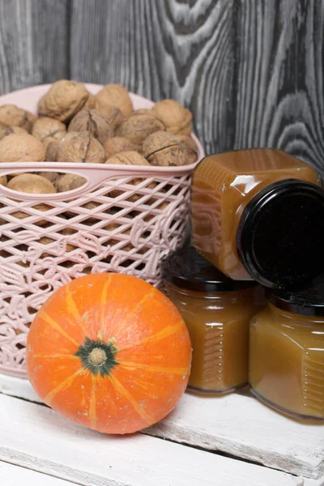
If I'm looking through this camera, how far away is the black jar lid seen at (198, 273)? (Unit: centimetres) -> I'd estimate 73.9 cm.
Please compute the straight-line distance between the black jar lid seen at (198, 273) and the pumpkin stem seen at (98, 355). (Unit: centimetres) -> Close to 11.5 cm.
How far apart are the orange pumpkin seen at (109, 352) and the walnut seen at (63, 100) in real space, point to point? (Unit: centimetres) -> My estimate is 25.6 cm.
